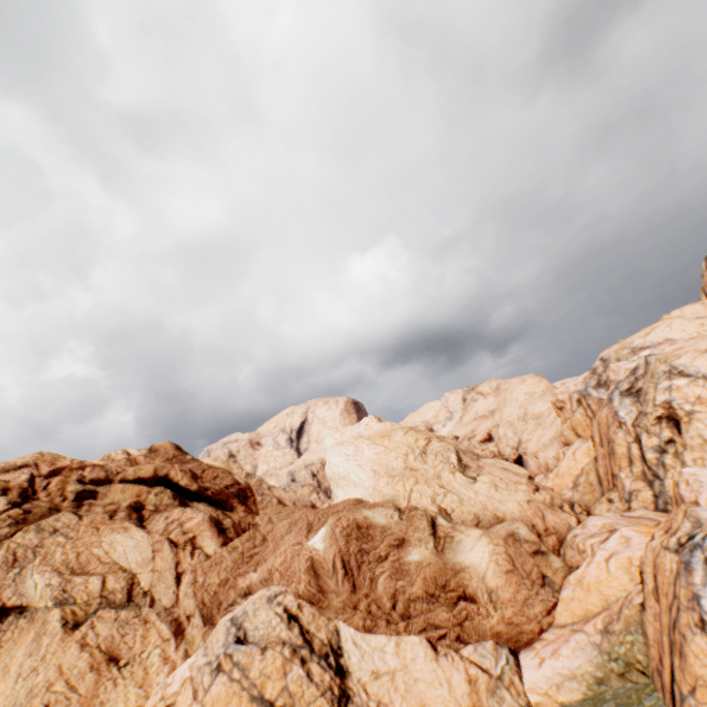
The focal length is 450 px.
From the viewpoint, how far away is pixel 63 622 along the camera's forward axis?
2707cm

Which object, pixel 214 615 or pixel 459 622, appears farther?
pixel 214 615

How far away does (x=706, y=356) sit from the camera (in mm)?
34156

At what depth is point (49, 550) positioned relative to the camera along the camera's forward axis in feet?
101

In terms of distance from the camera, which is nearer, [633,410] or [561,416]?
[633,410]

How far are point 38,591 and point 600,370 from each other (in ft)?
200

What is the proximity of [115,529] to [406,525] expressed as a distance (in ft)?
74.1

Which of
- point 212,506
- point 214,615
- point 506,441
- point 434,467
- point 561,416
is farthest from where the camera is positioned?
point 506,441

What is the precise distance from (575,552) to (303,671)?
20.4 m

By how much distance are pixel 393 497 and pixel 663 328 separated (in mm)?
38259

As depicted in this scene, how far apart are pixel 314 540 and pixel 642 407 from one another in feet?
97.5

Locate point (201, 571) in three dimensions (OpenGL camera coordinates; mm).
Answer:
(-11932, -17319, -34149)

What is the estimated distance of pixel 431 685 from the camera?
23431 mm

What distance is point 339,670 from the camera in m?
24.2

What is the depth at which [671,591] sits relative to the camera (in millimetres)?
18440

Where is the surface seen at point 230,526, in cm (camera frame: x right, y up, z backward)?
(-1139, -1634, -4063)

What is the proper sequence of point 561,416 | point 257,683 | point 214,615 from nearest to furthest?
point 257,683 → point 214,615 → point 561,416

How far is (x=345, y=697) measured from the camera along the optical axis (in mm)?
22713

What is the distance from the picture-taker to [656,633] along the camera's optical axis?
66.1 feet

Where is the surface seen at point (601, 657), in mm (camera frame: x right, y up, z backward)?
(13154, -16221, -22512)

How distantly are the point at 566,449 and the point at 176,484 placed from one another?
4926cm

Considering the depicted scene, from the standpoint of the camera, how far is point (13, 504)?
111 feet
